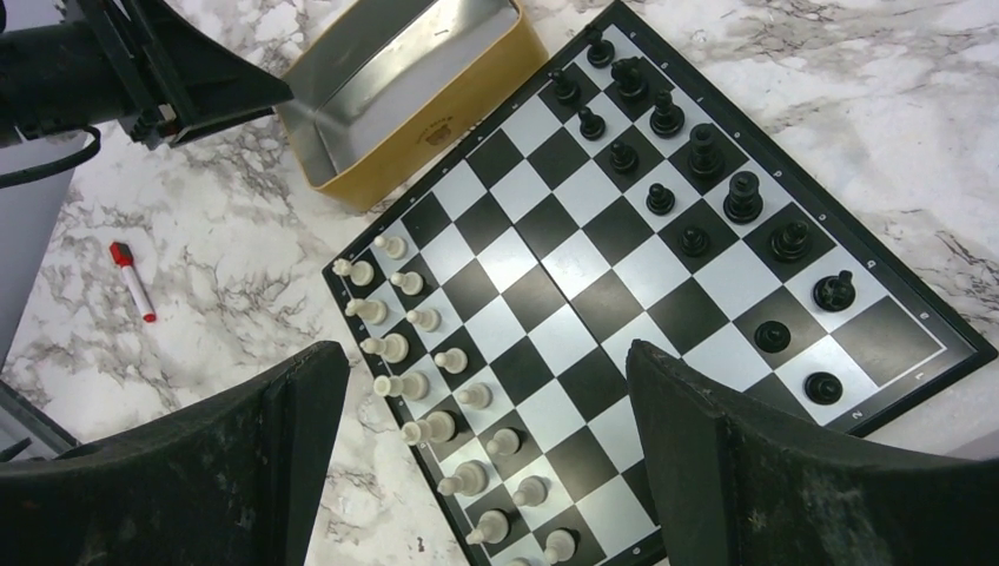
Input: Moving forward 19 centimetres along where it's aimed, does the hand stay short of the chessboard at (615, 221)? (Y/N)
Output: N.
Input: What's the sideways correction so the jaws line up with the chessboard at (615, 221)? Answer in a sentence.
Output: Laterally, the chessboard at (615, 221) lies away from the gripper tips by 7.2 centimetres to the right.
